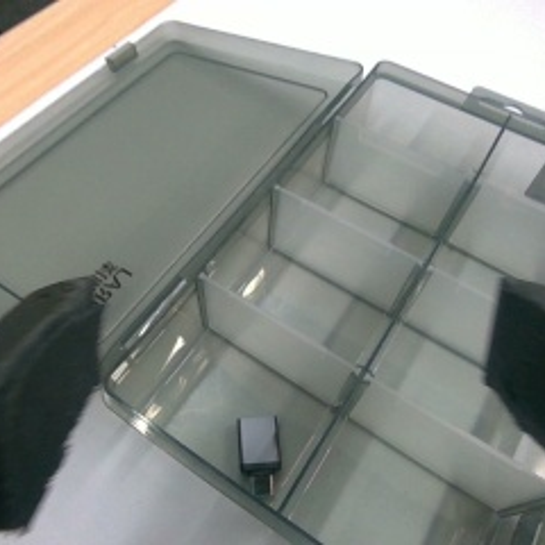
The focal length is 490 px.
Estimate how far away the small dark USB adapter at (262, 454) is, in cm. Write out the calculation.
Physical size: about 1.3 cm
Edge pixels: (242, 457), (280, 453)
Size in pixels = sqrt((280 - 242)^2 + (457 - 453)^2) = 38 px
Depth = focal length * physical size / size in pixels = 490 * 1.3 / 38 = 16.8 cm
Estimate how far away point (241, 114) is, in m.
0.263
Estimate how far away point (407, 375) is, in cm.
19.5
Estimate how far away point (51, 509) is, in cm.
17.0
